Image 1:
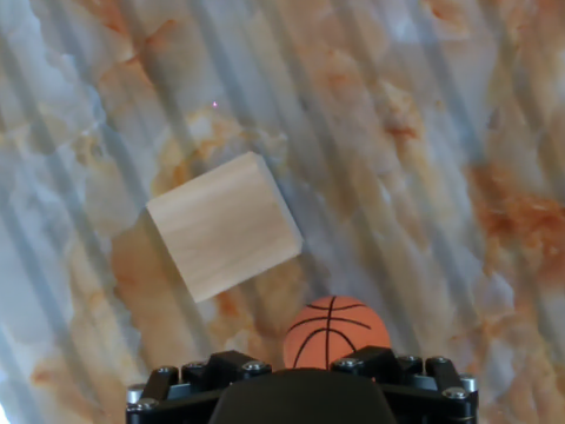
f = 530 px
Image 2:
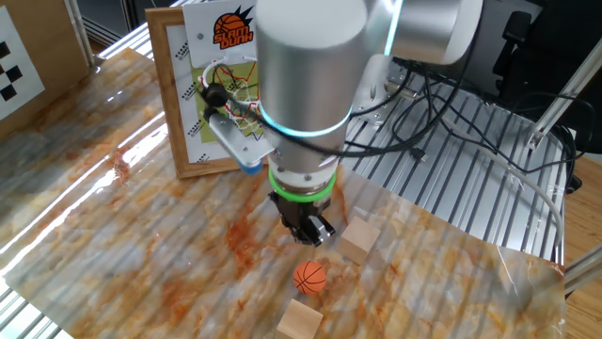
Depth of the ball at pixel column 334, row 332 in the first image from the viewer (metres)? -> 0.277 m
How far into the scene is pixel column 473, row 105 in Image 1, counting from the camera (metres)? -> 0.320 m
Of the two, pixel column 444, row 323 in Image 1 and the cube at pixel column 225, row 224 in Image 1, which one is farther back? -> pixel column 444, row 323 in Image 1
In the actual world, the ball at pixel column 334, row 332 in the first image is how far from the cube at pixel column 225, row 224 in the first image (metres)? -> 0.080 m
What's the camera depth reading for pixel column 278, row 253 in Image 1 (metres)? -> 0.272 m
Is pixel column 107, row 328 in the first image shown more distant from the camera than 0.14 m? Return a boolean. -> true
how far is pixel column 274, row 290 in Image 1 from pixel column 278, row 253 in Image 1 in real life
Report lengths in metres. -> 0.070 m
